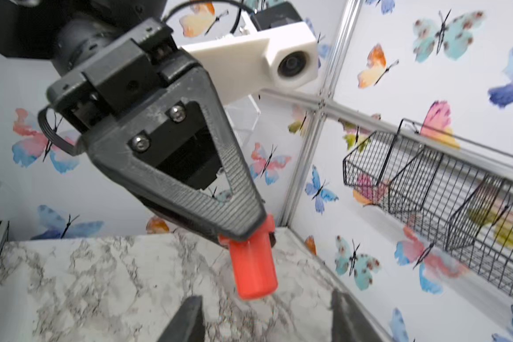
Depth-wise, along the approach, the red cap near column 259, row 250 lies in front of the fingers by 1.7 cm.
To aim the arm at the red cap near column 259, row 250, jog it 0.1 cm to the left and 0.9 cm up.
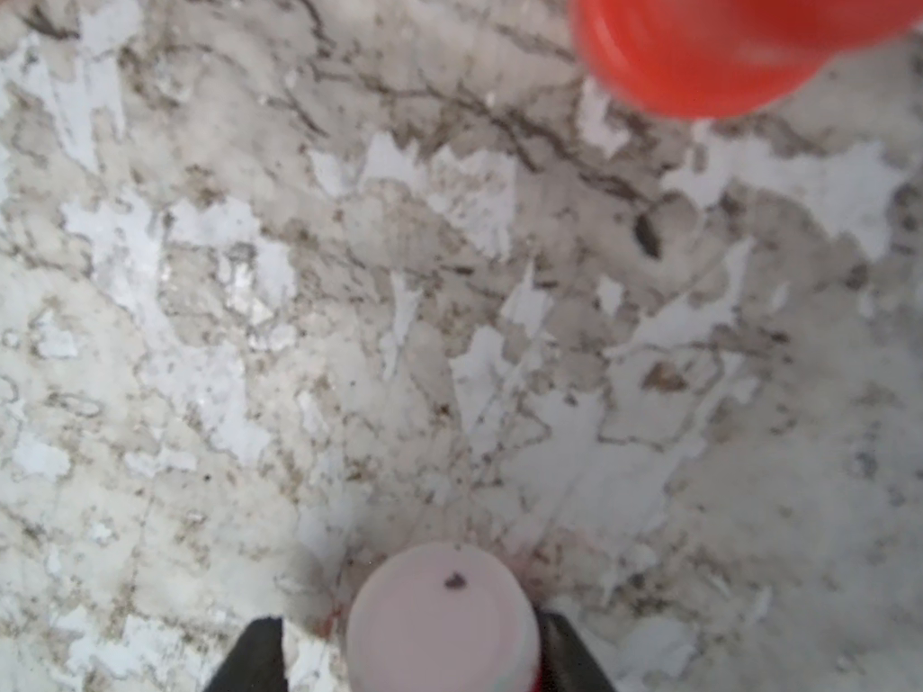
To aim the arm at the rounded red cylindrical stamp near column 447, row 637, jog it 0.7 cm to the right and 1.6 cm up.
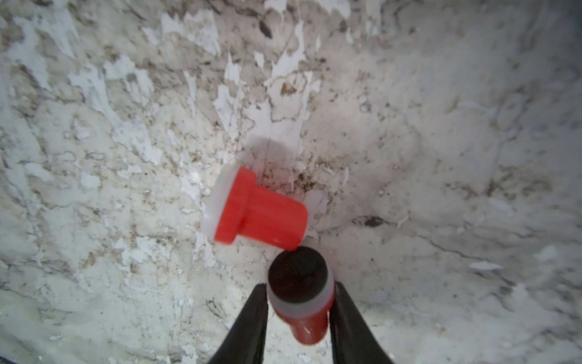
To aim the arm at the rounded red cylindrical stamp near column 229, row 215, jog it 2.0 cm to the left and 5.1 cm up.
